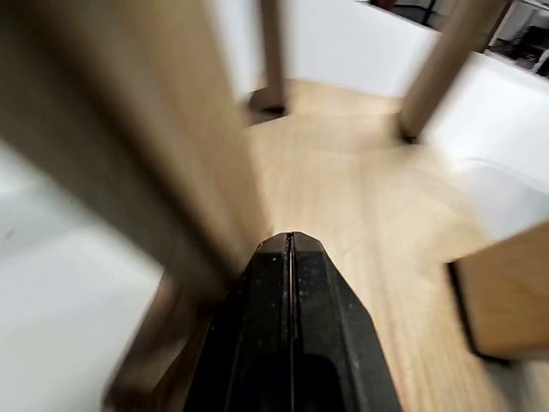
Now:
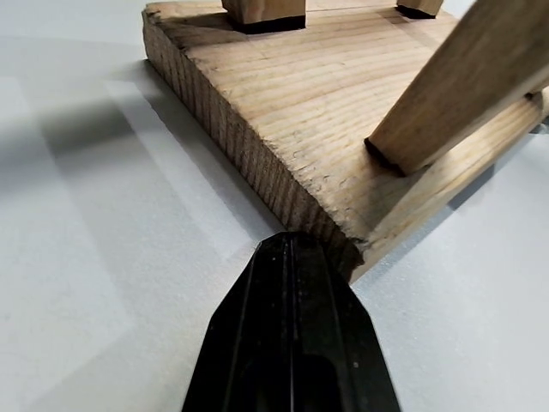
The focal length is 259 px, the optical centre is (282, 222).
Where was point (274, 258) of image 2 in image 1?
on the gripper
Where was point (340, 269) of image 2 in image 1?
on the gripper
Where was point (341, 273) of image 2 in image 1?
on the gripper
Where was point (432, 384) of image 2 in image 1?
out of view
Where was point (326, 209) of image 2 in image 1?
out of view
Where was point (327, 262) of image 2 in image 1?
on the gripper
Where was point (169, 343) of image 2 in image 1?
out of view
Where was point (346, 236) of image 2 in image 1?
out of view
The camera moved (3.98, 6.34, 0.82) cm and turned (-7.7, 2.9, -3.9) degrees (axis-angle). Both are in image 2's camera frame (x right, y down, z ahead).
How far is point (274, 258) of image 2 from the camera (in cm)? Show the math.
Match in image 1: it moves with the camera, so can't triangulate
Estimated depth ≈ 7.7 cm
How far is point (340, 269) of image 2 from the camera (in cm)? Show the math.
Match in image 1: it moves with the camera, so can't triangulate
Estimated depth ≈ 8.4 cm
